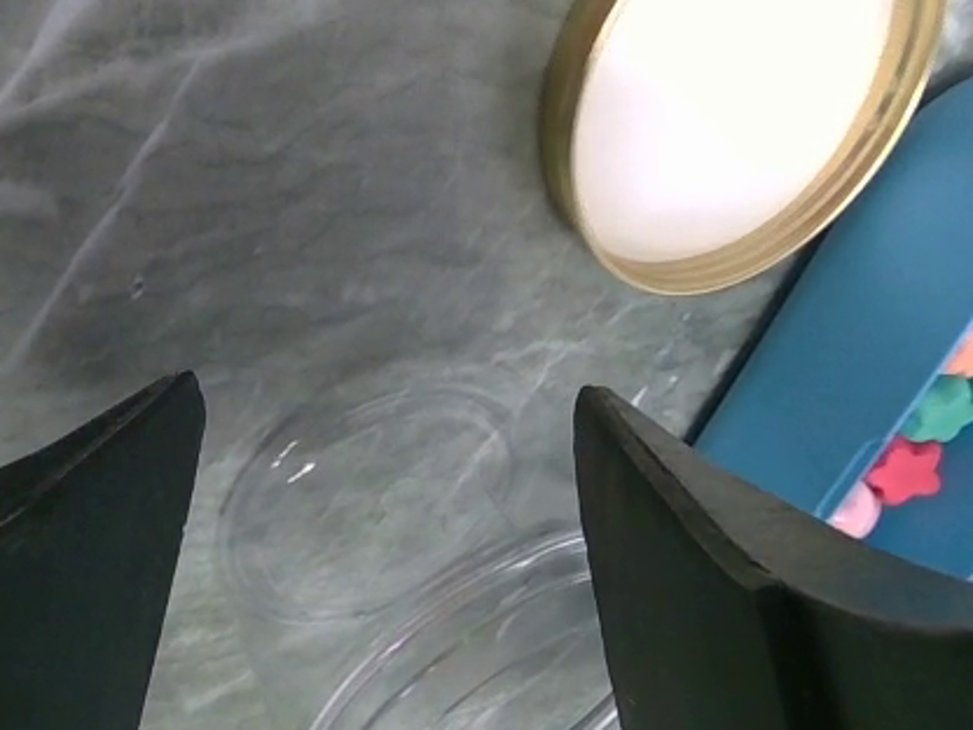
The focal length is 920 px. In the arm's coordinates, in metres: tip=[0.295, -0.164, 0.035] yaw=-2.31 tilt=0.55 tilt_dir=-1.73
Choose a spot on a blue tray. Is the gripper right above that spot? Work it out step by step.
Blue tray: pixel (904, 274)
Where the gripper would land: (326, 320)
Offset right in the image ≈ 0.117 m
Offset up in the image ≈ -0.004 m
Image right, in the arm's axes = (cos(yaw), sin(yaw)) = (cos(-2.31), sin(-2.31)) = (-0.674, -0.739)
Image up, in the arm's axes = (-sin(yaw), cos(yaw)) = (0.739, -0.674)
Move = offset right × image right + offset up × image up = 0.117 × (-0.674, -0.739) + (-0.004) × (0.739, -0.674) = (-0.082, -0.084) m
Goal = tip + move = (0.295, -0.164) + (-0.082, -0.084) = (0.213, -0.248) m
Length of the move = √((-0.082)² + (-0.084)²) = 0.117 m
Lined up (within 0.02 m)? 0.117 ≥ 0.02, so no
